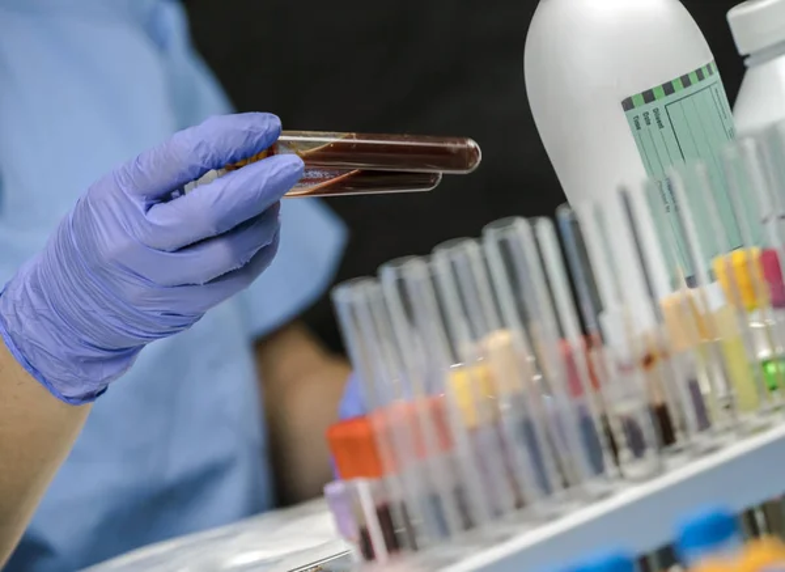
Is it the case that the bottle label at [679, 143] is closer to the camera than the clear plastic tube at [548, 355]?
Nope.
please estimate depth for the capped test tube at [364, 162]
Answer in centimetres.
Its depth is about 51.6 cm.
Please report the distance between the lens and the glass tube at [499, 367]. Answer in centimetres.
Around 47.7 cm.
